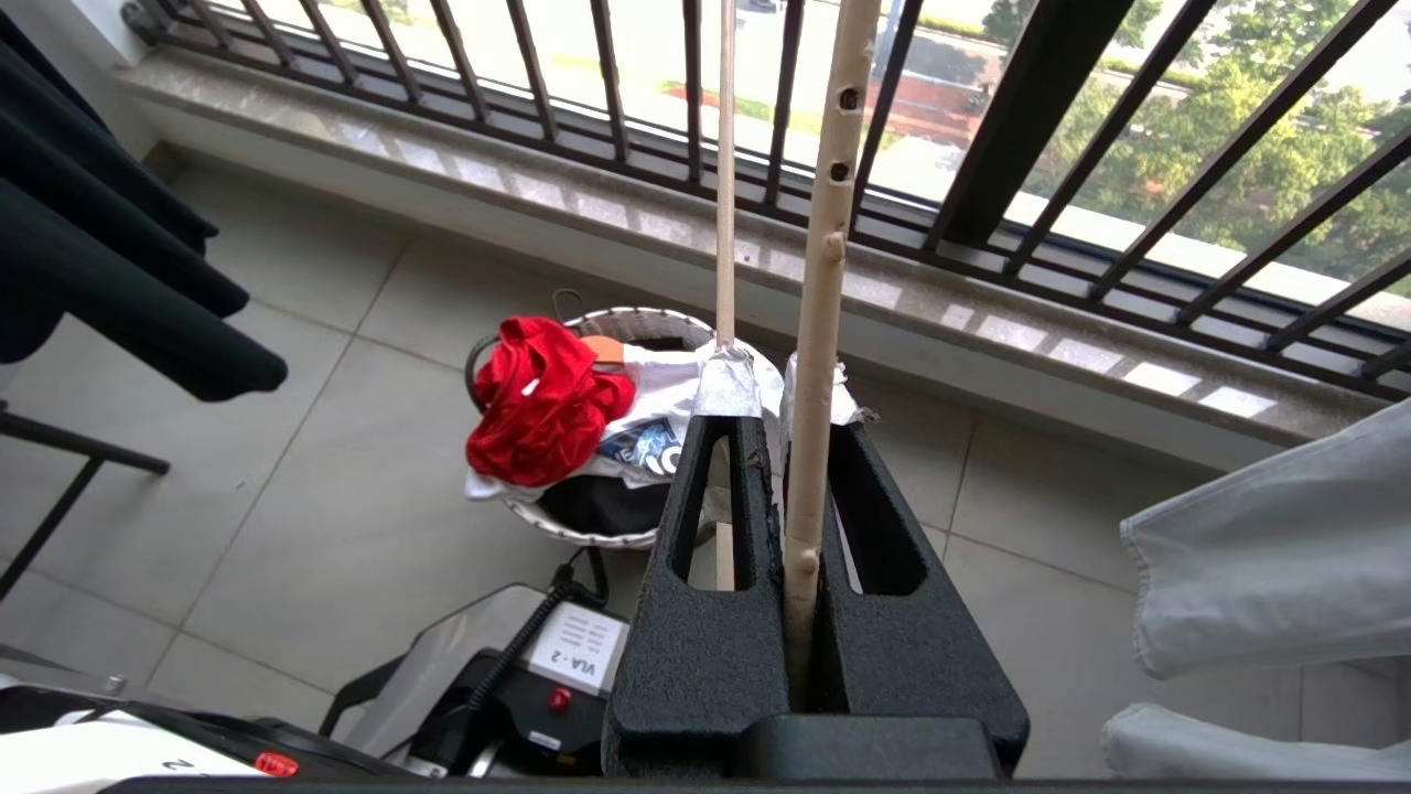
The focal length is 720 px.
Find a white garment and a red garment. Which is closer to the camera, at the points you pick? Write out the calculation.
White garment: at (1271, 555), depth ≈ 62.8 cm
Red garment: at (536, 437), depth ≈ 90.1 cm
Depths: 62.8 < 90.1
Closer to the camera: white garment
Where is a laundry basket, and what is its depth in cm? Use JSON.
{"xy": [634, 323], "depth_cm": 106.7}
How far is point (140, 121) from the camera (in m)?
1.449
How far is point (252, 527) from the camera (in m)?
1.290
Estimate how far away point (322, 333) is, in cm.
142.7
